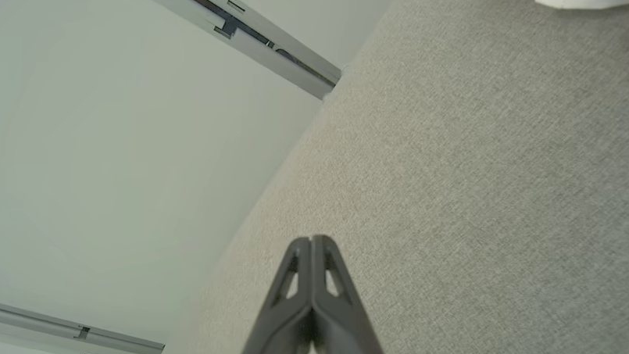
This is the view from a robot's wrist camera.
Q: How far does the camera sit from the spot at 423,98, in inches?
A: 11.9
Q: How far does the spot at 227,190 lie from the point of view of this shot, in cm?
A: 96.6
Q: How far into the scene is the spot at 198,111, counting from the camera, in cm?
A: 85.2
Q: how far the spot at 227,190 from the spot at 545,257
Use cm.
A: 85.2
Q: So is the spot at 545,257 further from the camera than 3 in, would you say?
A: yep
